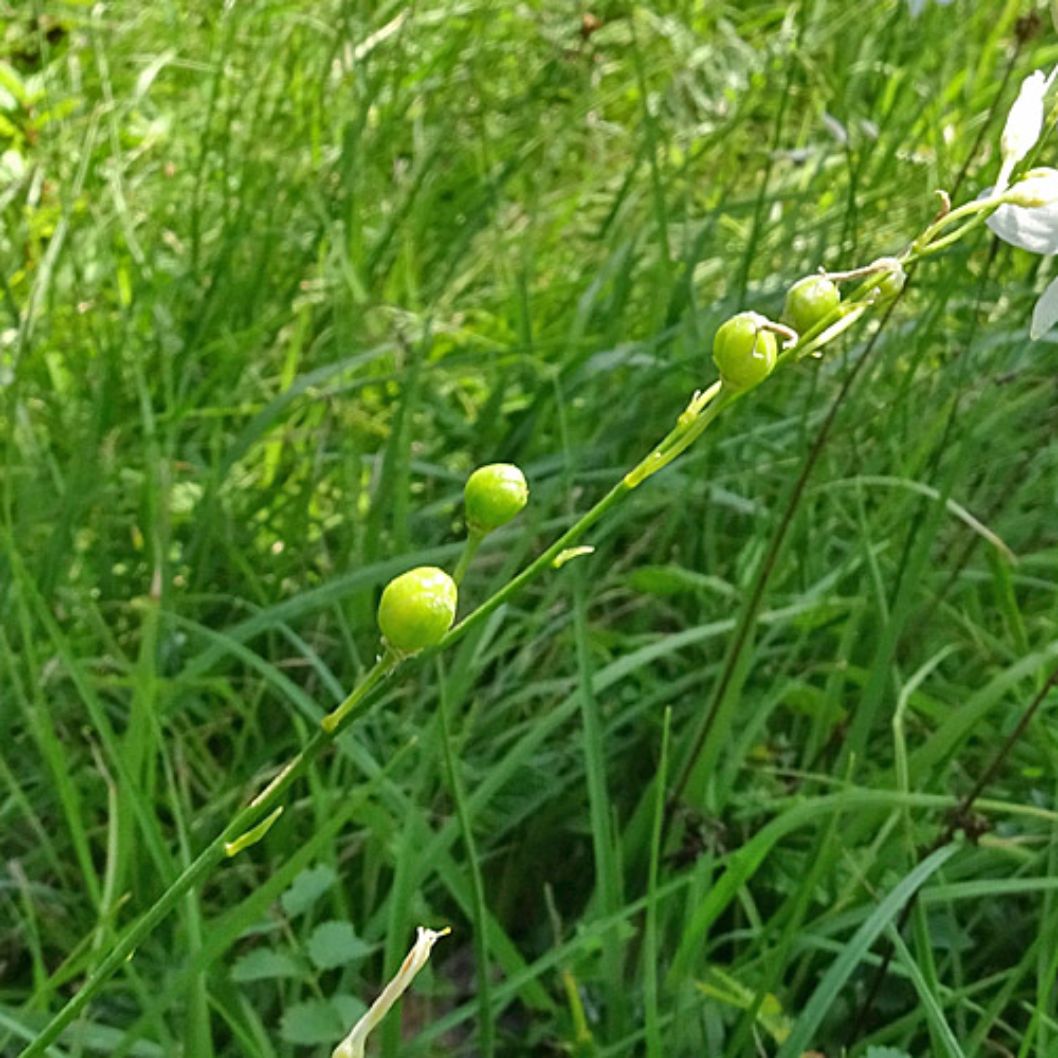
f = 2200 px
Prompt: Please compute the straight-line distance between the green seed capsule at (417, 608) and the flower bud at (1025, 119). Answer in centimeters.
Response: 8.7 centimeters.

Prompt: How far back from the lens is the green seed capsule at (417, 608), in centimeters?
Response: 20.1 centimeters.

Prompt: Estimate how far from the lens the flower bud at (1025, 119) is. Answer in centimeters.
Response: 23.4 centimeters.

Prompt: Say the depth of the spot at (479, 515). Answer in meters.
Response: 0.209 meters.

